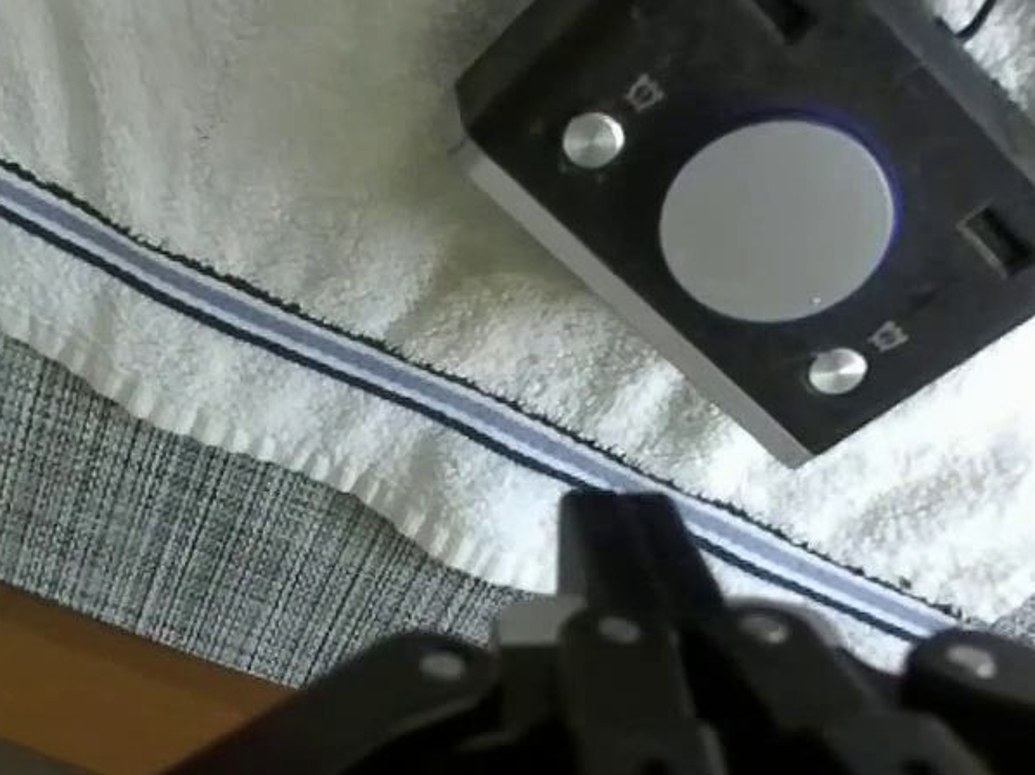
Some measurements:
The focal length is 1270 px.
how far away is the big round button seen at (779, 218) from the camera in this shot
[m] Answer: 0.218 m.
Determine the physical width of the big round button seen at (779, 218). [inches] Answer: 1.6 in.
